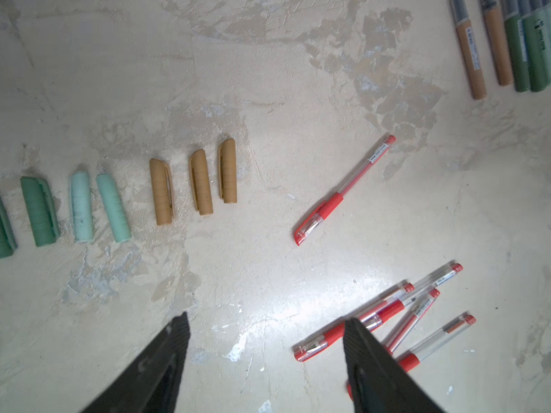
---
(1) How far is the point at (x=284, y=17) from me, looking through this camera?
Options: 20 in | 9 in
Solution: 9 in
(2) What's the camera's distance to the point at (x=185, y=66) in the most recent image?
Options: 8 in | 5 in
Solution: 8 in
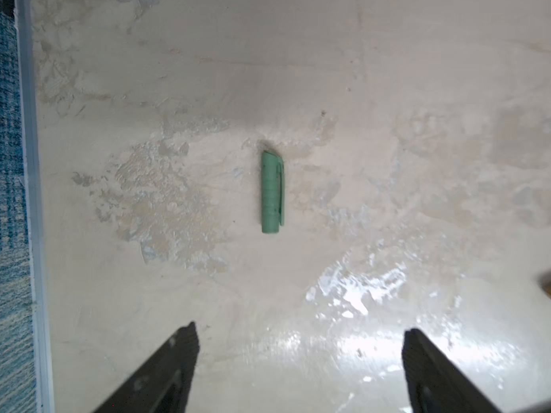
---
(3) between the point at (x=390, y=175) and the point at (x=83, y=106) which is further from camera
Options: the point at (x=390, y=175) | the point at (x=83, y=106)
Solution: the point at (x=83, y=106)
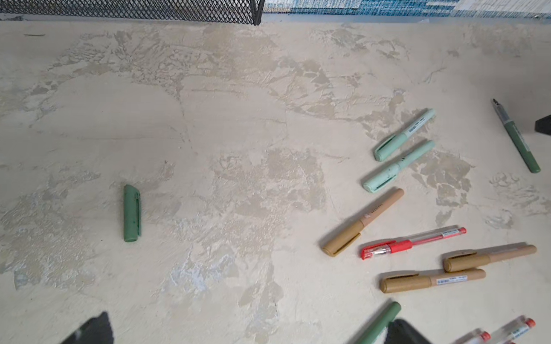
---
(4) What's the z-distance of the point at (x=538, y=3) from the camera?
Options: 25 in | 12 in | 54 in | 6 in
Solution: 25 in
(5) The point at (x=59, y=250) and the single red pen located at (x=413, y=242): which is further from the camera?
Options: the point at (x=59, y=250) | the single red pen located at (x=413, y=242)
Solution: the single red pen located at (x=413, y=242)
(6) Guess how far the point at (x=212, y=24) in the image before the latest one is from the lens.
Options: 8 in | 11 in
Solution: 8 in
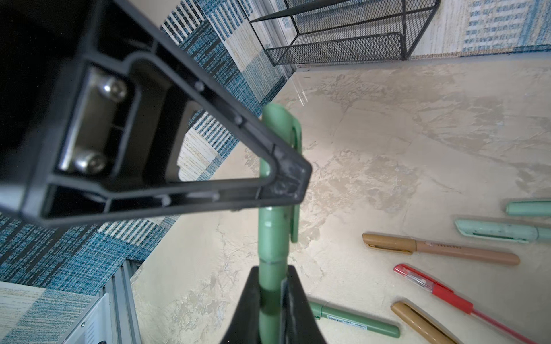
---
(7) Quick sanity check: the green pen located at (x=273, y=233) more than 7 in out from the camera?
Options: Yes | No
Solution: No
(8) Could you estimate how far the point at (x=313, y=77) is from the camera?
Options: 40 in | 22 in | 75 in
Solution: 22 in
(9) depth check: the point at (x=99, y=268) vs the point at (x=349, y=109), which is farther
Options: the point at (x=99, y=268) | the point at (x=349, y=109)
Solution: the point at (x=99, y=268)
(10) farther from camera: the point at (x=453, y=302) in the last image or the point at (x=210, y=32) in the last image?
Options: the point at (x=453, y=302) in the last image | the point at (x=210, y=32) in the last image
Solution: the point at (x=210, y=32) in the last image
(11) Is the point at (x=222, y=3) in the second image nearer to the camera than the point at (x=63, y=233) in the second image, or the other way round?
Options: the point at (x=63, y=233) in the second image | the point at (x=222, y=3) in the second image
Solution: the point at (x=222, y=3) in the second image
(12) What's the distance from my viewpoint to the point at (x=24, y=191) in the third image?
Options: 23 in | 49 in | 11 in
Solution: 11 in
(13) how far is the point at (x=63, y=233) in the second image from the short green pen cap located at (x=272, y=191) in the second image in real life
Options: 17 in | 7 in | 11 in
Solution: 7 in
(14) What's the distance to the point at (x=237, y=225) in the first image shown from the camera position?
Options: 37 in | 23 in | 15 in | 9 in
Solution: 9 in
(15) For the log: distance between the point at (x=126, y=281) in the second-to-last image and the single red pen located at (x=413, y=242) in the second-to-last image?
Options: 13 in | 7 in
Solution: 13 in
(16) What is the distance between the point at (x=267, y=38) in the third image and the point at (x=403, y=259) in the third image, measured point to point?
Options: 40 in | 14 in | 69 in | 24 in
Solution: 14 in
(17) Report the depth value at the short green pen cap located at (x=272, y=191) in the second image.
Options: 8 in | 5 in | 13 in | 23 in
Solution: 8 in
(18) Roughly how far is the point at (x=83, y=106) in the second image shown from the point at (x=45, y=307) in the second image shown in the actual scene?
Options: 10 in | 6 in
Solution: 6 in
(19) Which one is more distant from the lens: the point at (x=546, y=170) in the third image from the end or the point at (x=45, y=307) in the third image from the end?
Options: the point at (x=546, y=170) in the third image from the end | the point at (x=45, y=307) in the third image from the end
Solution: the point at (x=45, y=307) in the third image from the end
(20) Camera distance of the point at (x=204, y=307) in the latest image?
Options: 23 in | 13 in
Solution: 13 in
